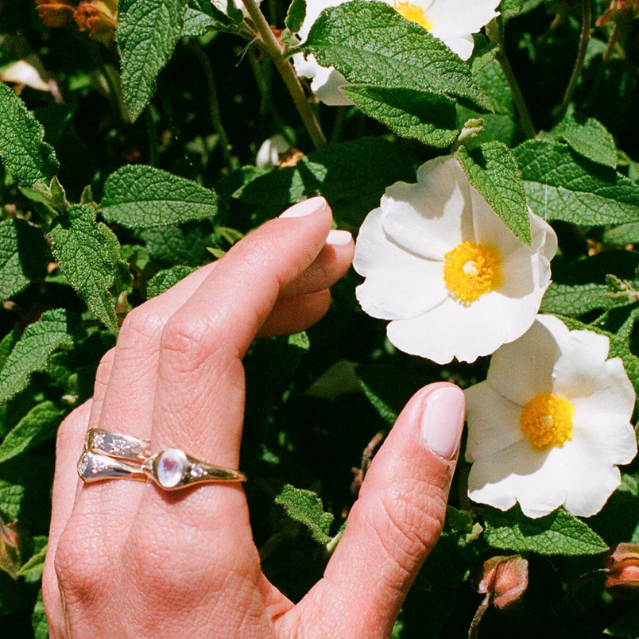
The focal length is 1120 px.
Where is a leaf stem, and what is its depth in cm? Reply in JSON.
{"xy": [511, 78], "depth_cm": 27.3}
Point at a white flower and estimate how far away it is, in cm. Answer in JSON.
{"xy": [449, 268], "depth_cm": 26.3}
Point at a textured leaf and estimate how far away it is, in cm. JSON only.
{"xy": [334, 178], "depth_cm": 26.5}
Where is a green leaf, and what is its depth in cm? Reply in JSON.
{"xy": [541, 533], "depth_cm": 25.3}
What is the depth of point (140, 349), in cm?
25.4
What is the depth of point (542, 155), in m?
0.259
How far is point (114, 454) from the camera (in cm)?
24.2
